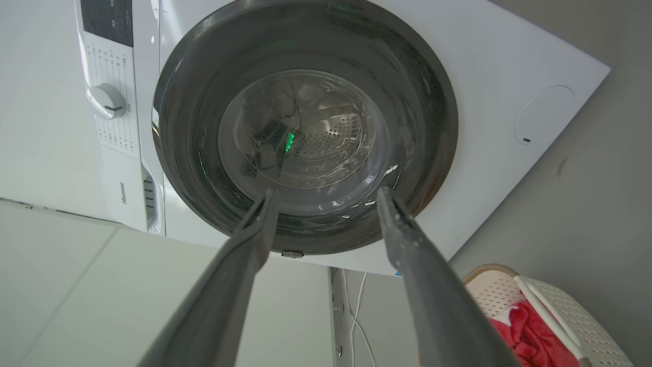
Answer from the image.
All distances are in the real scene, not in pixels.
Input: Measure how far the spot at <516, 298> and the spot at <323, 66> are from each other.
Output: 537 millimetres
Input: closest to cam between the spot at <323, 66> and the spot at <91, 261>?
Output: The spot at <323, 66>
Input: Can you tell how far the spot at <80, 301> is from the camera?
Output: 938 millimetres
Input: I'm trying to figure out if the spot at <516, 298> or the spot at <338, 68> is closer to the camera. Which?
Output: The spot at <338, 68>
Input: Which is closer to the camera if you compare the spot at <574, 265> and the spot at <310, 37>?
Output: The spot at <310, 37>
